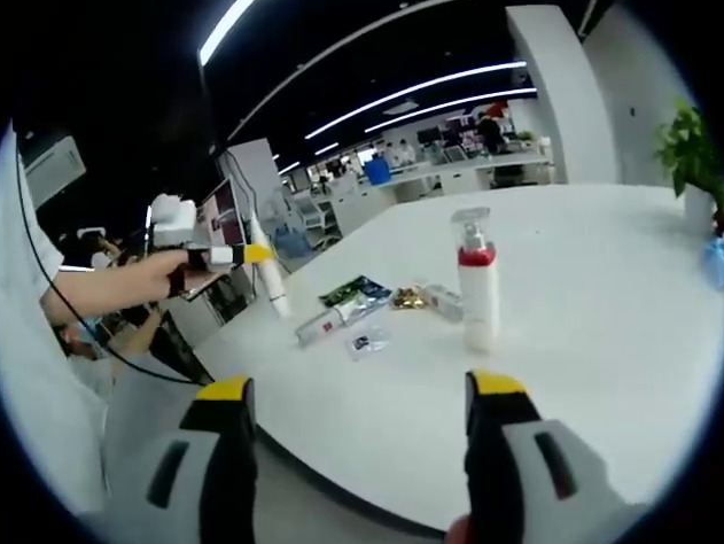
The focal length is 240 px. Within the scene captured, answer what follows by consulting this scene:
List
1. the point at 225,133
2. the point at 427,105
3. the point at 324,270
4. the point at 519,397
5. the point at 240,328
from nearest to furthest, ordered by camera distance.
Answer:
the point at 519,397
the point at 240,328
the point at 324,270
the point at 225,133
the point at 427,105

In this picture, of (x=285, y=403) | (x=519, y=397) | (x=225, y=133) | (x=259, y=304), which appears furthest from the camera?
(x=225, y=133)

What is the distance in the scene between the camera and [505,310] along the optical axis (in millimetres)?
304

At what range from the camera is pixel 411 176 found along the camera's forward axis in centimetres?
269.8

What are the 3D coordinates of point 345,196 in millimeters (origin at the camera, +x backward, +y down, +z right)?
(-3004, -972, -207)

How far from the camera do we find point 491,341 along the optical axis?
0.820 ft

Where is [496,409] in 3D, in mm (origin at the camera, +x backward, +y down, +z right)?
(-68, 51, 50)

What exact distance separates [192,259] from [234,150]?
4855 millimetres

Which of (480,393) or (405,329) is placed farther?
(405,329)

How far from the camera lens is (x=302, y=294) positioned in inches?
23.87

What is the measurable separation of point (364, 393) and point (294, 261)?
3.536m

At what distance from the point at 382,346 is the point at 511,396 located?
0.272 metres

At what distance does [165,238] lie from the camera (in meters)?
0.244

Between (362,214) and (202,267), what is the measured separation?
108.37 inches

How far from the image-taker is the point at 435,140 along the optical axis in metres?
4.468

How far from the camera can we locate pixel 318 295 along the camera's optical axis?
566 mm

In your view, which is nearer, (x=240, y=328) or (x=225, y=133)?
(x=240, y=328)

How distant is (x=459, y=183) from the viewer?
6.999 feet

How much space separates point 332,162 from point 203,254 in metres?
5.347

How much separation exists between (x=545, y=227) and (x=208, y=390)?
26.79 inches

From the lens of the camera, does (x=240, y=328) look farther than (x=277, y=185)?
No

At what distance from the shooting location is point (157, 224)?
23.7 centimetres

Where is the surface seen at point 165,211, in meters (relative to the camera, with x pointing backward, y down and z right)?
(-0.236, -0.081, -0.264)
